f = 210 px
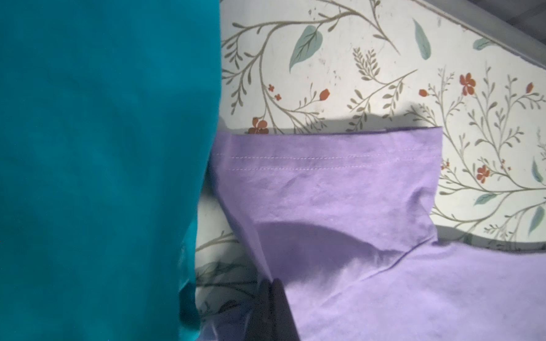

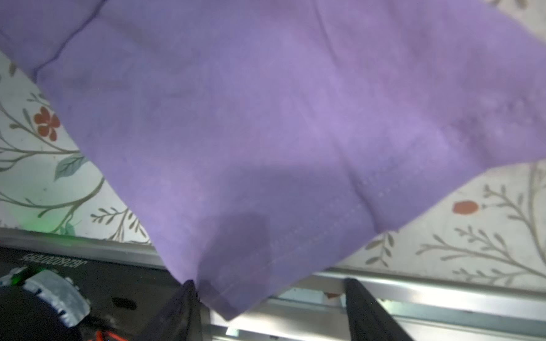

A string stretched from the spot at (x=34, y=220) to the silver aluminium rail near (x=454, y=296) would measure 22 centimeters.
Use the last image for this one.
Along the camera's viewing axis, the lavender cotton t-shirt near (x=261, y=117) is 9 centimeters out.
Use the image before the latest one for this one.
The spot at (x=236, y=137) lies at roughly 13 centimeters from the camera.
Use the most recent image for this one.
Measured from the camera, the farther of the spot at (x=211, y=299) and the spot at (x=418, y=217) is the spot at (x=211, y=299).
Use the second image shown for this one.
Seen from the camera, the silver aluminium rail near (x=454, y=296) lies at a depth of 9 centimeters.
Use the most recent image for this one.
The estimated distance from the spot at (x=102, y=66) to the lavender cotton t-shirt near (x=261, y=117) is 8 centimeters.
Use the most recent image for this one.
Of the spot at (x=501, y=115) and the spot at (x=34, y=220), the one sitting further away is the spot at (x=34, y=220).
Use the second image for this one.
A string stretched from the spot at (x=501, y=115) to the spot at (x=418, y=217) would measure 4 centimeters.
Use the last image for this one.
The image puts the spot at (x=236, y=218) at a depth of 10 centimeters.
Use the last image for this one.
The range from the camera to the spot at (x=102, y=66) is 9 centimeters.
